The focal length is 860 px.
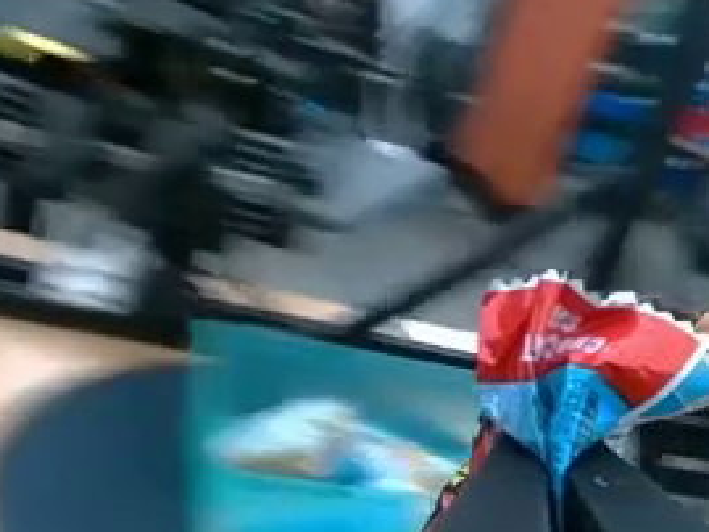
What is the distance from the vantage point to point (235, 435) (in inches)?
20.78

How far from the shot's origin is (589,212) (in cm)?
69.8

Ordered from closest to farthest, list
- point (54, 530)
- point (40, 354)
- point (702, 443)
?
point (54, 530)
point (40, 354)
point (702, 443)

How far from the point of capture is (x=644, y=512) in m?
0.077

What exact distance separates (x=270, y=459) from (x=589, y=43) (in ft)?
9.924

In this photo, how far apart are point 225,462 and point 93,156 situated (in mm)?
183

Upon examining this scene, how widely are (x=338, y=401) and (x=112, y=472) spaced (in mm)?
163

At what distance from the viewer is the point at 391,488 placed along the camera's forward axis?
48.9 cm

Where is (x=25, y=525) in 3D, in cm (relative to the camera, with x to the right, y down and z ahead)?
(-16.0, 12.8, 43.4)

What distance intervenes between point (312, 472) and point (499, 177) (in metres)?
3.152

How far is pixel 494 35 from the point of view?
141.42 inches

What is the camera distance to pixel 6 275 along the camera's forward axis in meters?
0.664

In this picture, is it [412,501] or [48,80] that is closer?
[412,501]

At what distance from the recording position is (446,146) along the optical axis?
12.553 ft

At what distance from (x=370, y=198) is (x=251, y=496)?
63.7 centimetres

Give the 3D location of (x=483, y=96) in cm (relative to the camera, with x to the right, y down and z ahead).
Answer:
(55.8, -72.1, 363.5)

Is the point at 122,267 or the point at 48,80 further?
the point at 122,267

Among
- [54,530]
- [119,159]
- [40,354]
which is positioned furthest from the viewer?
[40,354]

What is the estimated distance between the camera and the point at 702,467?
2.650ft

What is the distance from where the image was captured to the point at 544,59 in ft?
11.077

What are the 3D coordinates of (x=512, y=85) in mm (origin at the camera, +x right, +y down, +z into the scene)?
(660, -743, 3511)

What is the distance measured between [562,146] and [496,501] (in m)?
3.373
